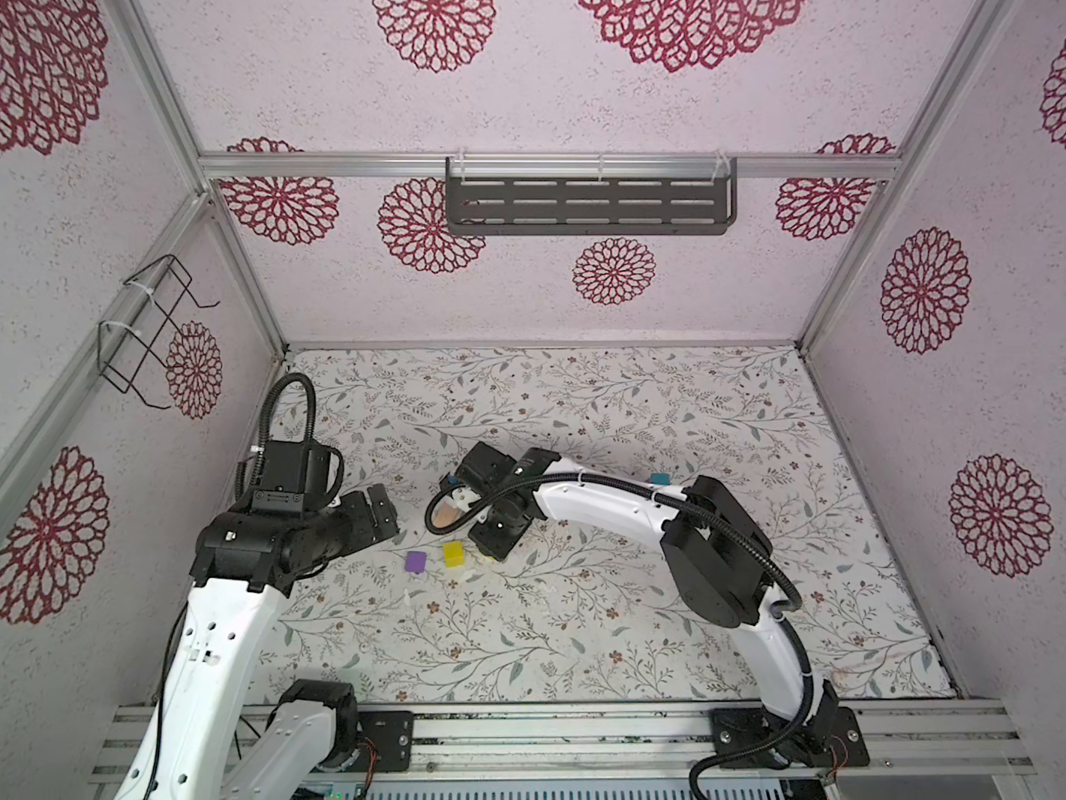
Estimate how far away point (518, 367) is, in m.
1.209
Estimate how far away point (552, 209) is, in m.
0.951
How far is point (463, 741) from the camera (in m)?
0.769
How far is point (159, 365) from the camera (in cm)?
80.1
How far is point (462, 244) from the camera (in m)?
1.091
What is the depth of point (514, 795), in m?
0.721
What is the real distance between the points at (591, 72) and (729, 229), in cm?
33.6
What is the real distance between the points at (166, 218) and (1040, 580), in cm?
136.6
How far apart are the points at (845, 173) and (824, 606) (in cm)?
73.0
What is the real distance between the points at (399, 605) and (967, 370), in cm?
94.8
